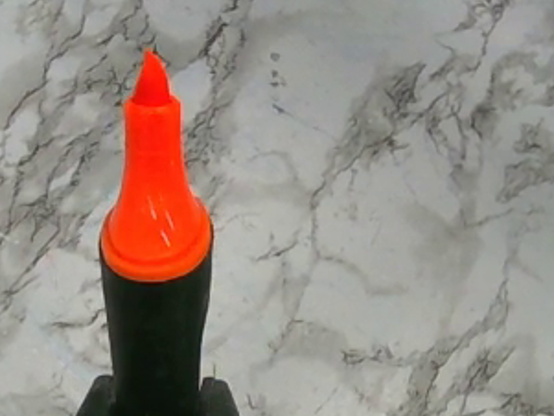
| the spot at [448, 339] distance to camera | 0.41 m |
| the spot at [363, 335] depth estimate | 0.39 m |
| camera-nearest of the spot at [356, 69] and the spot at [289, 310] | the spot at [289, 310] |
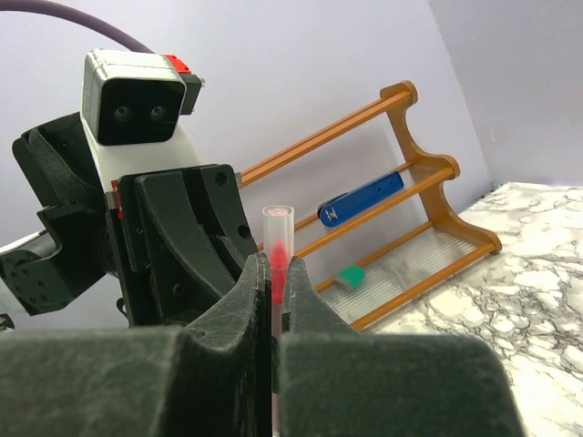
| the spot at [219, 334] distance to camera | 0.07 m |
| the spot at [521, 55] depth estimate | 0.62 m |
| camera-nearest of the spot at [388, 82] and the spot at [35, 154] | the spot at [35, 154] |
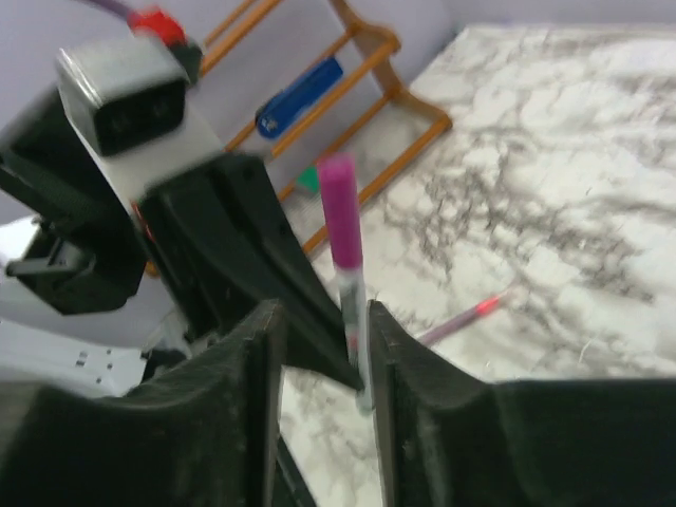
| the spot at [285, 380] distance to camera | 0.56 m |
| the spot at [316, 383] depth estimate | 0.53 m |
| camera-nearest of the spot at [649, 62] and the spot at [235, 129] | the spot at [649, 62] |
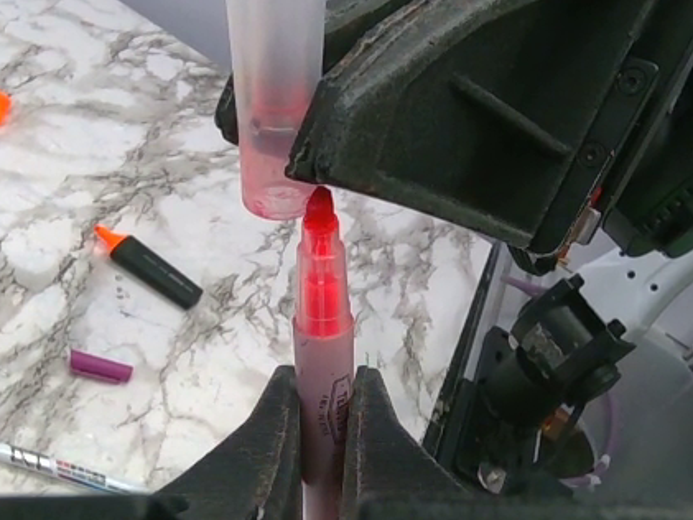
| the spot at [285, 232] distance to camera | 0.64 m |
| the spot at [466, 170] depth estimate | 0.13 m |
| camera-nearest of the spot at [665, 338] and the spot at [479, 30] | the spot at [479, 30] |
